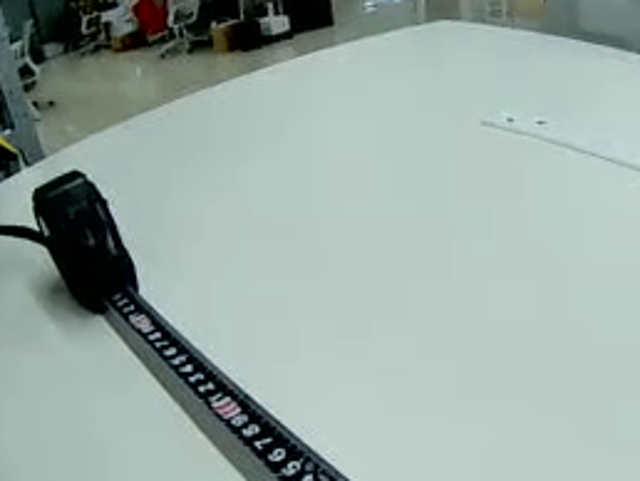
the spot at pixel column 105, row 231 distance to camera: 32.6 cm
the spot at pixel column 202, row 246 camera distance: 39.1 cm
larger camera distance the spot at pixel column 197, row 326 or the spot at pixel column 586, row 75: The spot at pixel column 586, row 75
